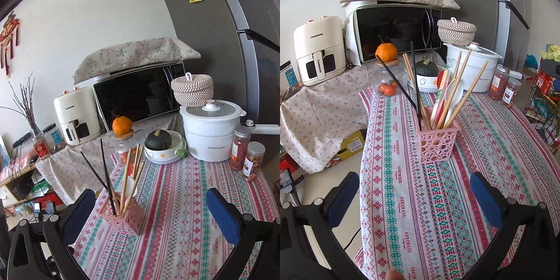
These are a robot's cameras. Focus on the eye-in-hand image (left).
Question: Report the depth value at the white steamer pot near (209, 133). Give it in centimetres.
Answer: 36 centimeters

Question: Report the depth value at the spot at pixel (122, 248). Give it in centimetres.
Answer: 25 centimeters

Question: Report the depth value at the orange near (122, 124). Give it in centimetres.
Answer: 51 centimeters

Question: Report the depth value at the holder near (124, 220). Give it in centimetres.
Answer: 23 centimeters

